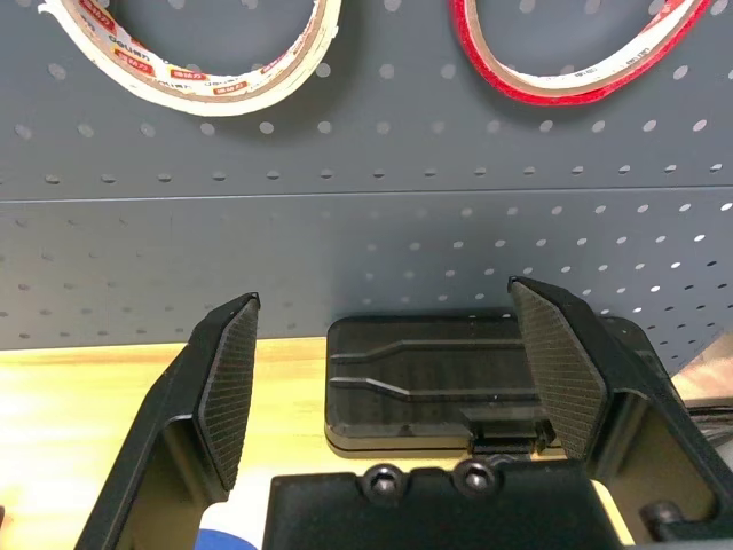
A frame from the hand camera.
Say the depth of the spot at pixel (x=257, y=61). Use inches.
8.7
